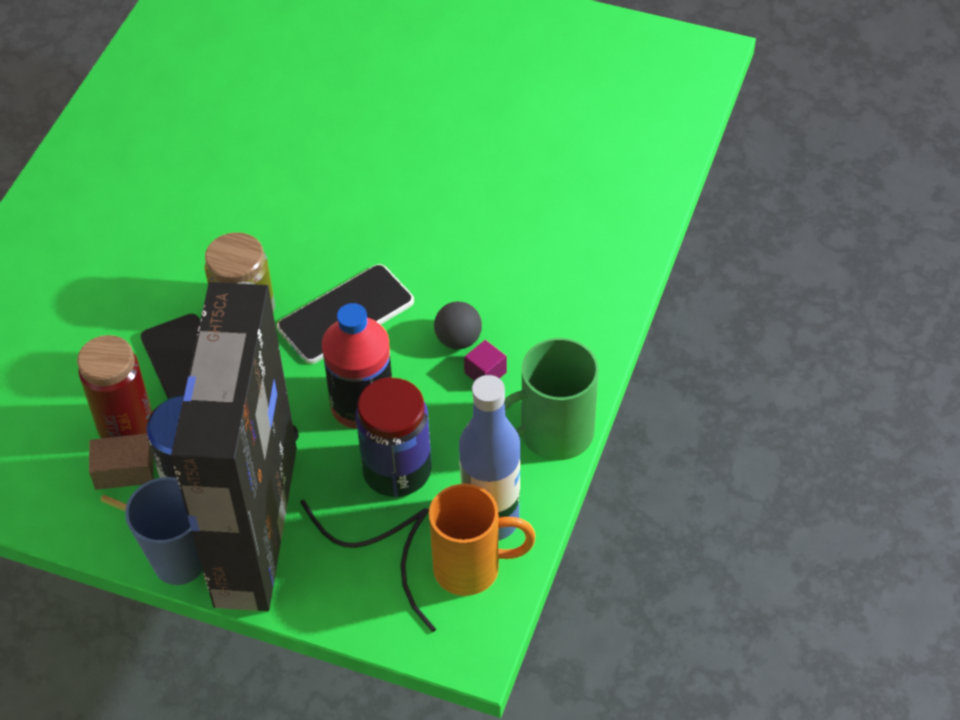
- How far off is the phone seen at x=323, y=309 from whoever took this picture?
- About 2.02m.
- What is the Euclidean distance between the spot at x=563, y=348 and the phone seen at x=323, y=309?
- Roughly 0.31m.
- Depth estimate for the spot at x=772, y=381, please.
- About 2.79m.
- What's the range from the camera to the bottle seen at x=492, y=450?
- The bottle seen at x=492, y=450 sits about 1.72m away.
